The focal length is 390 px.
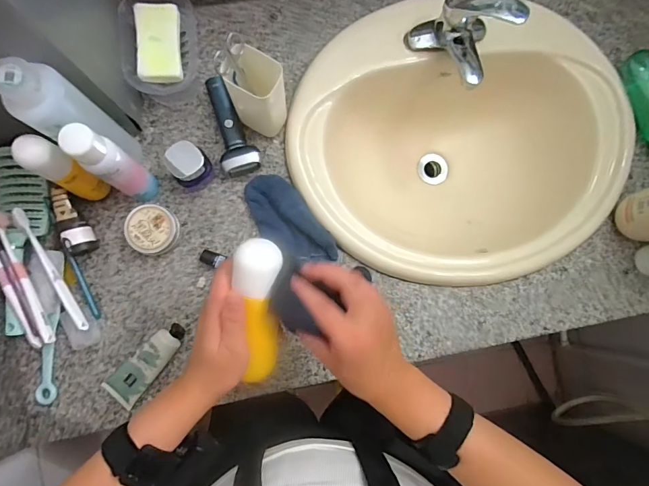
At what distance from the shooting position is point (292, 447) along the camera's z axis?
15.66 inches

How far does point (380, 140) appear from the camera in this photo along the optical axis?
29.32 inches

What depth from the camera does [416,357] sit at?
55.6 cm

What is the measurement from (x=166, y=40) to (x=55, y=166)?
0.236 meters

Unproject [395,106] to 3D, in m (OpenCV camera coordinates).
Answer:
(0.131, -0.246, 0.720)

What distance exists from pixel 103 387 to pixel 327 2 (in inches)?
25.94

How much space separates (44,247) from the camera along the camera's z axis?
551mm

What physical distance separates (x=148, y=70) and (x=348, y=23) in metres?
0.305

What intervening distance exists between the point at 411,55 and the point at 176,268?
0.472m

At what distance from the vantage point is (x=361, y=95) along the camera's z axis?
70.5cm

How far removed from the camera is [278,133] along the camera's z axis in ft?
1.964

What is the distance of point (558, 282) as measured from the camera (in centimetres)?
57.8

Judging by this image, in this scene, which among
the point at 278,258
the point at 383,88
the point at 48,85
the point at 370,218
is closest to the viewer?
the point at 278,258

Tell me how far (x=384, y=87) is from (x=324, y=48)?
139 millimetres

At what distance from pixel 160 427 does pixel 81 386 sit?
280 millimetres

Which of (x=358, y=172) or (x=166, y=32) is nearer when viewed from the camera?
(x=166, y=32)

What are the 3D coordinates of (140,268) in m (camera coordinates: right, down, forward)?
(-0.260, 0.038, 0.559)

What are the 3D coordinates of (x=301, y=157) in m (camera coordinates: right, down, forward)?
(-0.032, -0.125, 0.583)

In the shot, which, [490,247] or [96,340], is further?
[490,247]

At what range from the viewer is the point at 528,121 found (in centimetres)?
67.4

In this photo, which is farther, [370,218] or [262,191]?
[370,218]

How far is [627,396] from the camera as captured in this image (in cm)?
99.5

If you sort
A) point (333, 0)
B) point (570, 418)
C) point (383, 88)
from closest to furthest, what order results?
point (333, 0), point (383, 88), point (570, 418)
